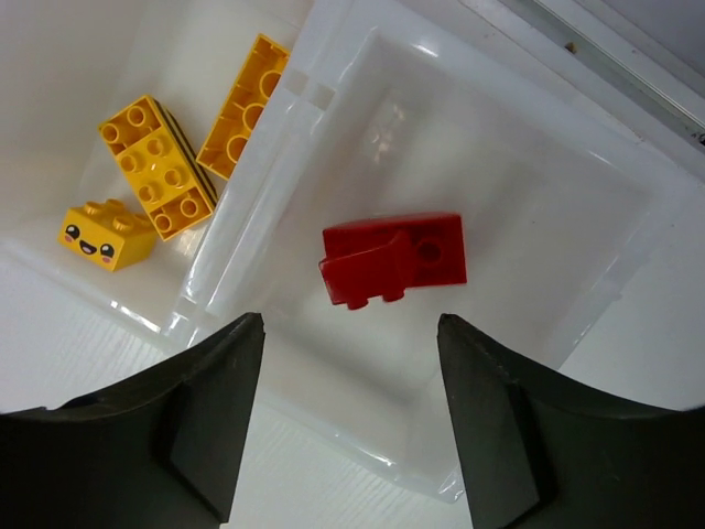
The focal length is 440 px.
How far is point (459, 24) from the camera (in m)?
0.198
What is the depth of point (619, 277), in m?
0.143
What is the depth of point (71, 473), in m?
0.053
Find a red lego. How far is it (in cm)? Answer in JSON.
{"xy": [386, 256], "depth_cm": 18.3}
